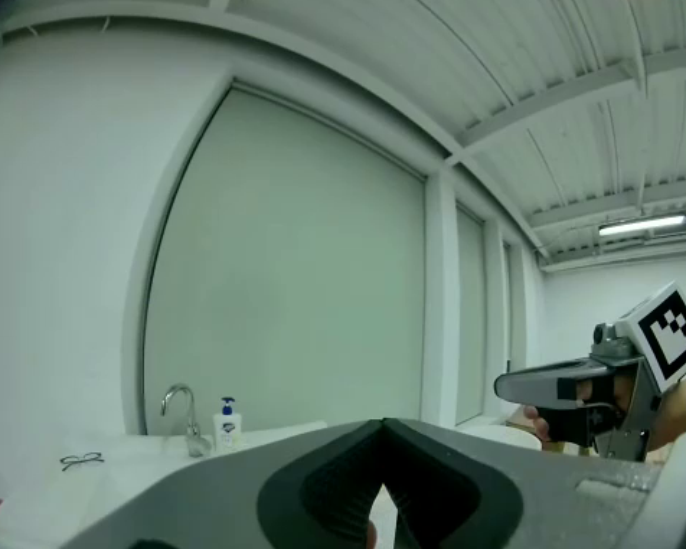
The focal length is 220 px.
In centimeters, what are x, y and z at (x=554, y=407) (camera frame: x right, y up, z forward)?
(17.6, -10.8, 10.9)

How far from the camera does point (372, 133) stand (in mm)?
1441

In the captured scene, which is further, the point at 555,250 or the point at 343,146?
the point at 555,250

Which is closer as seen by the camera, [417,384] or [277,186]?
[277,186]

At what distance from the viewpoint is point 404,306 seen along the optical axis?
54.98 inches

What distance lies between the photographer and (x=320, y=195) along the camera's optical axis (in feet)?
4.085

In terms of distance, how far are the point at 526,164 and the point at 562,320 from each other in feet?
9.193

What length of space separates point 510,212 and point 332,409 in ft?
8.972

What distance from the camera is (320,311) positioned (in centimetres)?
110.1

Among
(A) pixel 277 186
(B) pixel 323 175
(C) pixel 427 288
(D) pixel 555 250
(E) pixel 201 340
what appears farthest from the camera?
(D) pixel 555 250

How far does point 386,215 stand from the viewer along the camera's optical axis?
148.0cm

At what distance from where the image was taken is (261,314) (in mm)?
959

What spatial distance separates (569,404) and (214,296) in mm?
1068

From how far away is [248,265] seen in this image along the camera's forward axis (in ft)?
3.218

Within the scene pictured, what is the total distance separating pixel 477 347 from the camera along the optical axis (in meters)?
1.765

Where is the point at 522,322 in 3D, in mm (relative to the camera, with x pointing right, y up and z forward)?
(2280, -550, 2165)

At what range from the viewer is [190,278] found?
0.851m

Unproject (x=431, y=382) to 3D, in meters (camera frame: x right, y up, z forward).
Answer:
(0.589, -0.731, 1.275)

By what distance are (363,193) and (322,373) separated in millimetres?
1122

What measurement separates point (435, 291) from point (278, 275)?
103.9 centimetres

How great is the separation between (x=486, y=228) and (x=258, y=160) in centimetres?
231.8

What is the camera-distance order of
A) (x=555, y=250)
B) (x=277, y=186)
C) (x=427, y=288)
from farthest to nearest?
(x=555, y=250) → (x=427, y=288) → (x=277, y=186)
